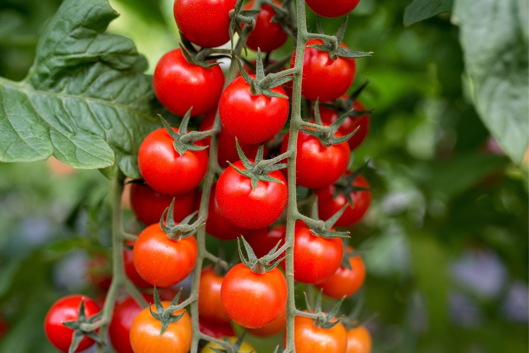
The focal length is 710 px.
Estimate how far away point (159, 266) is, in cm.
30.0
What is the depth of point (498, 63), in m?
0.259
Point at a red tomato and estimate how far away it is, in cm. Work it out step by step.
Pixel: (249, 199)
Opposite edges: (215, 191), (285, 206)
Size in pixels = √((285 - 215)² + (206 - 191)²) = 72 px
True size ≈ 2.9 cm
Depth = focal length × true size / size in pixels = 710 × 2.9 / 72 = 28.6 cm
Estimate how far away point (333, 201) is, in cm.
34.0
